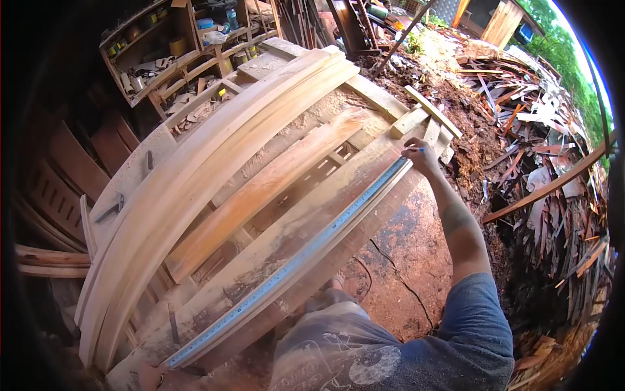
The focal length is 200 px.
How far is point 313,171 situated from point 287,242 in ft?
1.94

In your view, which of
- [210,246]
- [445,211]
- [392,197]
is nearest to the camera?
[445,211]

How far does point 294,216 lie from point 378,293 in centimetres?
105.5

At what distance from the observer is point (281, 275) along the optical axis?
417 mm

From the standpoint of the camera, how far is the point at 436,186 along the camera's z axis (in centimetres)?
41.4

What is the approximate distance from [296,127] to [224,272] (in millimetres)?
576

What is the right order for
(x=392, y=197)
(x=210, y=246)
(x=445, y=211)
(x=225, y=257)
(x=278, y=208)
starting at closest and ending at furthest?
(x=445, y=211) < (x=210, y=246) < (x=392, y=197) < (x=225, y=257) < (x=278, y=208)

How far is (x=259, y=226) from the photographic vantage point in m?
0.93

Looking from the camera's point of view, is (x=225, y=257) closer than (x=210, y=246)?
No

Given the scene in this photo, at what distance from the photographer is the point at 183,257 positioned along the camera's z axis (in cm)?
48.8

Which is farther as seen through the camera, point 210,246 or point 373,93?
point 373,93

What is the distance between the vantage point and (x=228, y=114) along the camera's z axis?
54.8 cm

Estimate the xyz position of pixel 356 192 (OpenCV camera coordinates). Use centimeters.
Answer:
(11.8, -2.8, 61.6)

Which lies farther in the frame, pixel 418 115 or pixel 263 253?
pixel 418 115

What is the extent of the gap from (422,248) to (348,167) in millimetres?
1210

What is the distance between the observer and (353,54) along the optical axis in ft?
6.50

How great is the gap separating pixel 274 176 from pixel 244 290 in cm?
35.0

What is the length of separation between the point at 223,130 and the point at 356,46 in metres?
2.60

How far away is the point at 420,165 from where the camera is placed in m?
0.46

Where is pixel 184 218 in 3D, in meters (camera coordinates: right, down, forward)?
(-0.403, 0.051, 0.504)

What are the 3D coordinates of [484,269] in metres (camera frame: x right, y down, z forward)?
(0.316, 0.129, 0.265)

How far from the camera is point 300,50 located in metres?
0.90

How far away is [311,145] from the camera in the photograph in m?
0.65
